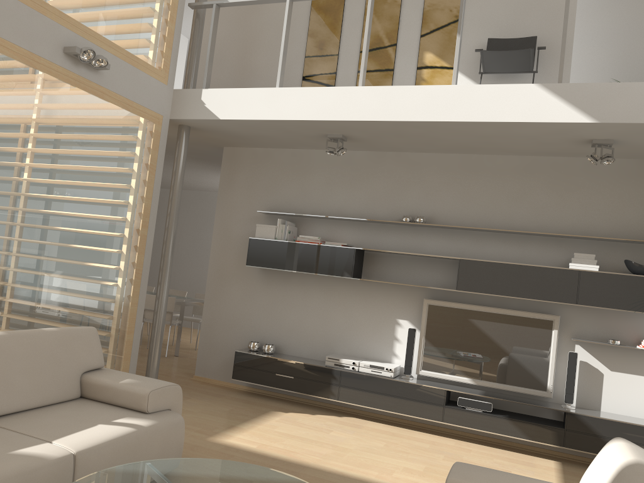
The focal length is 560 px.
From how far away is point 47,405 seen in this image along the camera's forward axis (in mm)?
3221

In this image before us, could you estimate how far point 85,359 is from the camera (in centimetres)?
354

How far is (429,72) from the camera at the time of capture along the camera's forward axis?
18.7 feet

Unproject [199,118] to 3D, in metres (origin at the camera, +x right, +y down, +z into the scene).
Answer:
(-1.18, -1.18, 5.35)

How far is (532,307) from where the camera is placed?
5147mm

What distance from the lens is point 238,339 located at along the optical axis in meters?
6.21

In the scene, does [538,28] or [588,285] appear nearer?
[588,285]

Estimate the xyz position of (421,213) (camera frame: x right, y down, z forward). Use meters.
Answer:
(0.99, -0.28, 5.60)

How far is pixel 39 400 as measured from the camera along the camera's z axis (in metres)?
3.16

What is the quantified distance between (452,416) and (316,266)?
6.25ft

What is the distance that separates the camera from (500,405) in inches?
203

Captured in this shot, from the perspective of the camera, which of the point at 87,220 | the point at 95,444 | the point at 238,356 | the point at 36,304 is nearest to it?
the point at 95,444

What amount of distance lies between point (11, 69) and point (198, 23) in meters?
2.30

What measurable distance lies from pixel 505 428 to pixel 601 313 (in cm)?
132

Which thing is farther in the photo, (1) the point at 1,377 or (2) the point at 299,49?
(2) the point at 299,49

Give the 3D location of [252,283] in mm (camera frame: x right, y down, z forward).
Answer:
(-774, 466, 6216)

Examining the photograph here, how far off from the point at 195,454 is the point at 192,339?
18.3 feet

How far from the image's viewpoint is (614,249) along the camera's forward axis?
4.95m

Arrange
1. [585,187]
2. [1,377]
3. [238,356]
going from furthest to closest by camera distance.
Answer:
[238,356]
[585,187]
[1,377]

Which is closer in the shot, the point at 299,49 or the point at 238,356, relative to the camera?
the point at 238,356

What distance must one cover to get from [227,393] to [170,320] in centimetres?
209

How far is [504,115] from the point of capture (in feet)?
14.2

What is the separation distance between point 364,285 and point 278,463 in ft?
7.35
